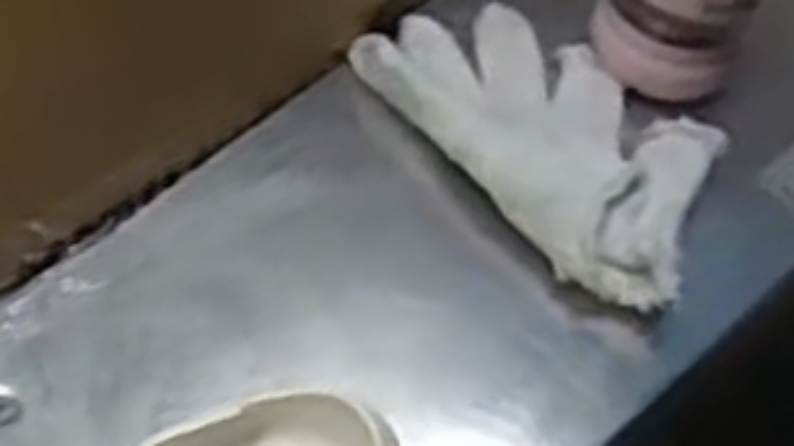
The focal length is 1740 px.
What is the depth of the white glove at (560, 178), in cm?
77.7
